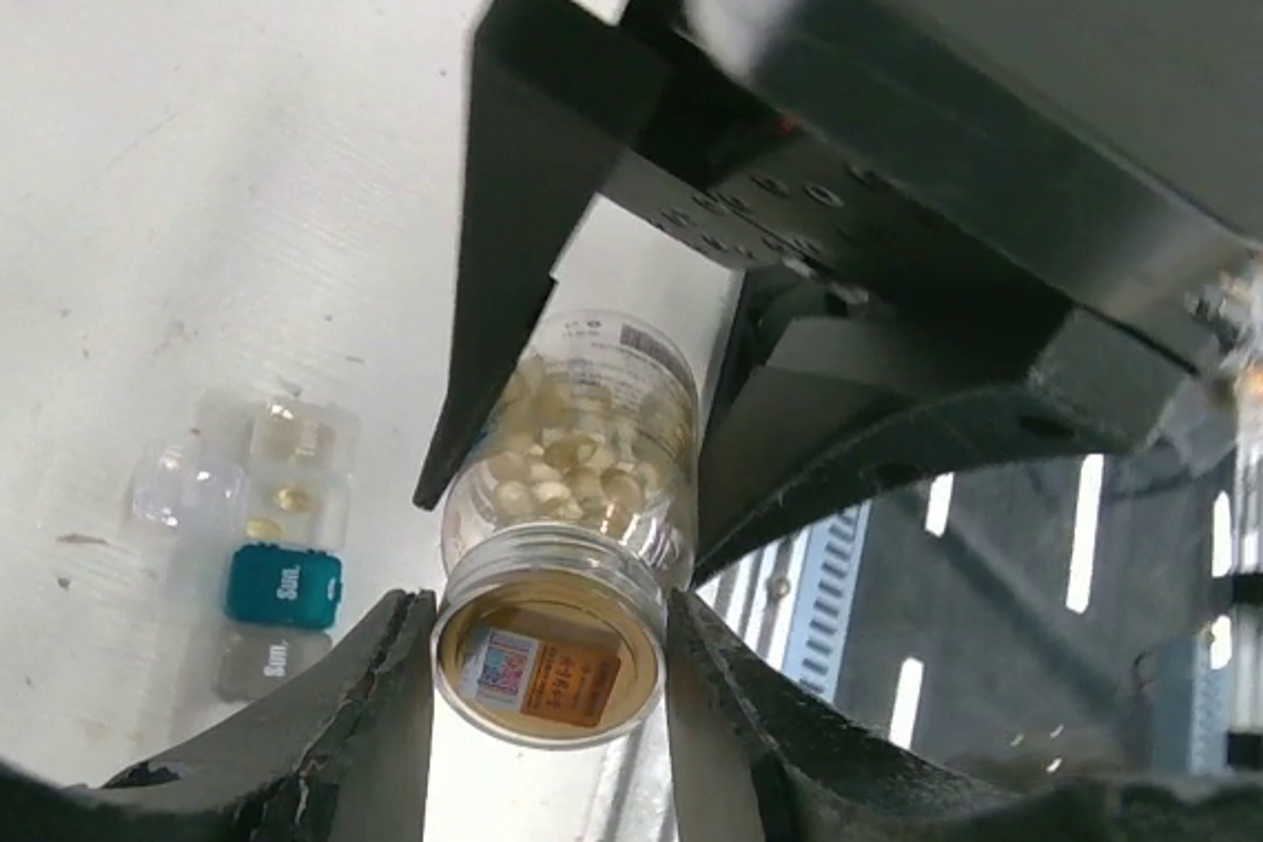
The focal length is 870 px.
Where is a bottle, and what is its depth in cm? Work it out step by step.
Pixel: (570, 504)
Endpoints: (443, 518), (695, 541)
Size in pixels = √((695 - 443)² + (541 - 518)²) = 253 px
True size ≈ 4.9 cm
Distance from the camera = focal length · true size / size in pixels = 870 · 4.9 / 253 = 16.8 cm
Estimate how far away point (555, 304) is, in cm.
42.1
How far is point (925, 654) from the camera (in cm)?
50.0
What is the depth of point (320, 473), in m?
0.35
